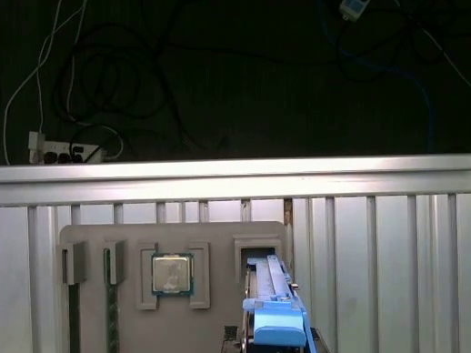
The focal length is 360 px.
For the grey parts tray near [122, 329] to be centred across the width of the image, it must move to the right.
Toward the grey parts tray near [122, 329], the small square chip must move in the image in this vertical direction: down.
